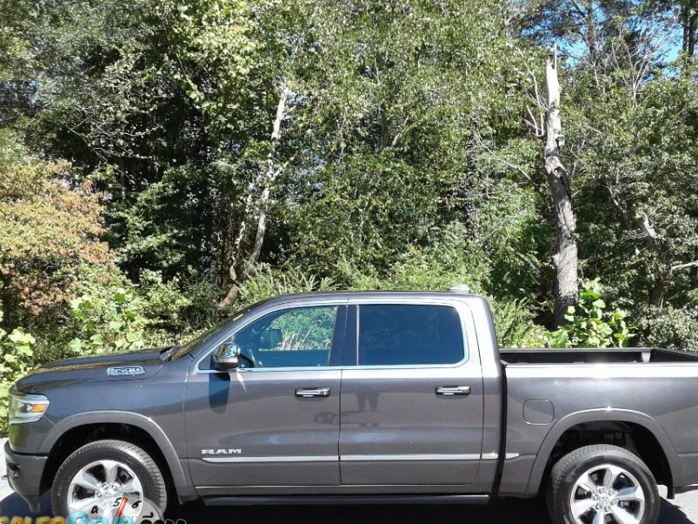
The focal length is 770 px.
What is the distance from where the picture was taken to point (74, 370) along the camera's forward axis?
5.69 m

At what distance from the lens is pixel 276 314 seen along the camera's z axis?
5.63 metres

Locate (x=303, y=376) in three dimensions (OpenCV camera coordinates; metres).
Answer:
(-0.31, 0.80, 5.35)

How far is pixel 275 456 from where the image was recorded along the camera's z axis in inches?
208

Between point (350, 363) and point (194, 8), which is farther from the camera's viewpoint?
point (194, 8)

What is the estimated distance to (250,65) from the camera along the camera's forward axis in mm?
18164

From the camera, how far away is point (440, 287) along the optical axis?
13.6 metres

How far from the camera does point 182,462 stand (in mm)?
5333

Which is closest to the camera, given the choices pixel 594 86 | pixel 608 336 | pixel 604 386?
pixel 604 386

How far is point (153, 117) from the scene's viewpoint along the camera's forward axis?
19.9 metres

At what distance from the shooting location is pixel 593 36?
70.5ft

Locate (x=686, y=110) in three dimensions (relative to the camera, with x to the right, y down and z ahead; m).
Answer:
(6.76, -3.03, 15.18)

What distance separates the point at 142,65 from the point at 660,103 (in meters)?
12.1

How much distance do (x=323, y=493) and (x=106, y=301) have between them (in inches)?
330

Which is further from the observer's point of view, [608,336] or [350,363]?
[608,336]

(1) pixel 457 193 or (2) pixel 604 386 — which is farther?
(1) pixel 457 193

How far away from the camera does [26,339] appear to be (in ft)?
30.7

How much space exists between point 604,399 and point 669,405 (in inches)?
17.5

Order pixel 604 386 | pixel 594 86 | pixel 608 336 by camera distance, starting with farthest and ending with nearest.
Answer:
1. pixel 594 86
2. pixel 608 336
3. pixel 604 386

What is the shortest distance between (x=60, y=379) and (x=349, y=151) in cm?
1342

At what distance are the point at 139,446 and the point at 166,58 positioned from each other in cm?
1489

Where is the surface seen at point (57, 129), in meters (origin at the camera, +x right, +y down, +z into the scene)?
(-6.89, -3.14, 18.43)

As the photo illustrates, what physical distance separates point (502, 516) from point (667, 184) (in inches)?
469
